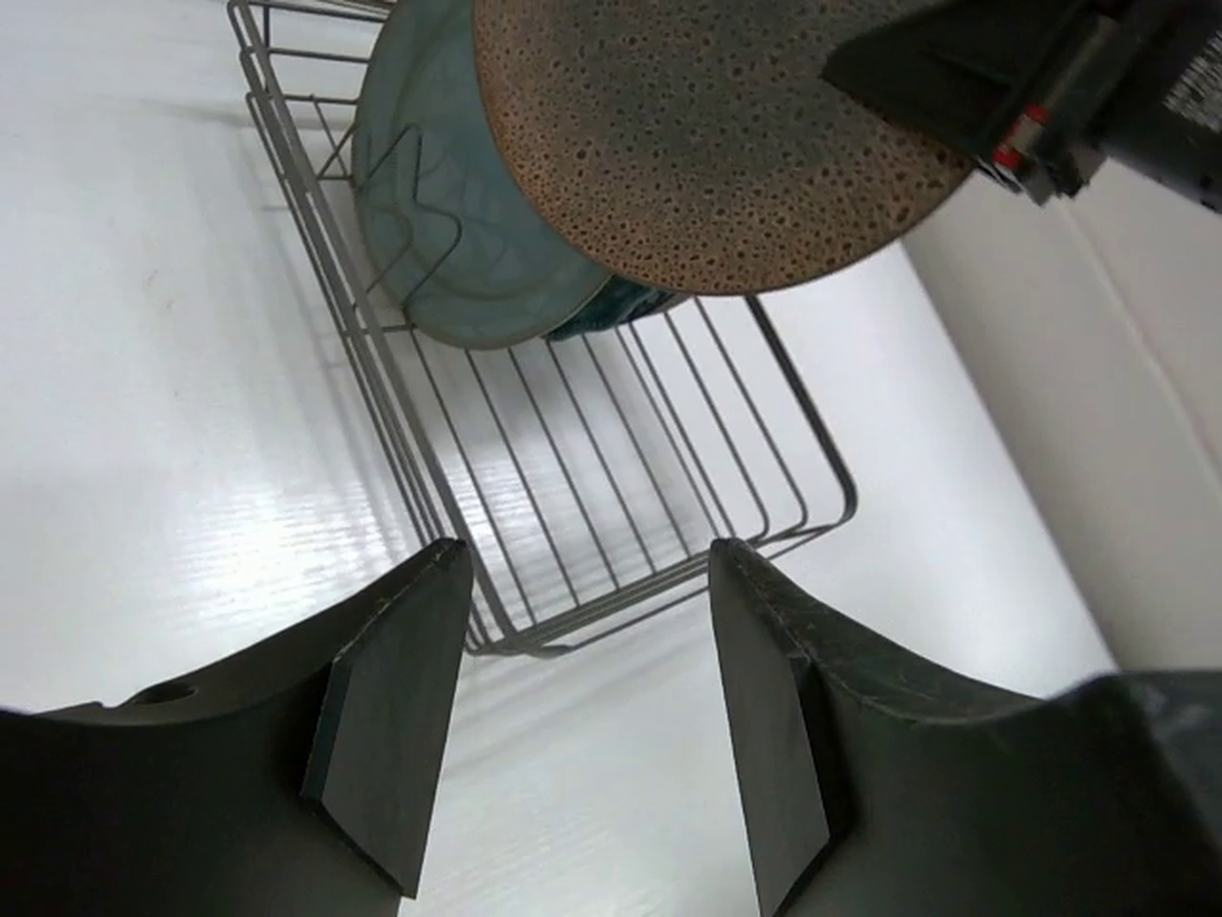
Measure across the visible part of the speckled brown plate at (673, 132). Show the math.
True span ≈ 18.9 cm
Edge pixels: (499, 147), (938, 147)
Span in the image = 938 - 499 = 439 px
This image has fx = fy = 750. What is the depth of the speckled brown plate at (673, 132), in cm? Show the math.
Depth = focal length · true span / span in the image = 750 · 18.9 / 439 = 32.3 cm
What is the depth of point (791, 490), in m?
0.589
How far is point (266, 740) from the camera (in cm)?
6.4
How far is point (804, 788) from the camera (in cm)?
7.7
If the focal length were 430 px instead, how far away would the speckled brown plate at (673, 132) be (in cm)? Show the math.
Depth = focal length · true span / span in the image = 430 · 18.9 / 439 = 18.5 cm
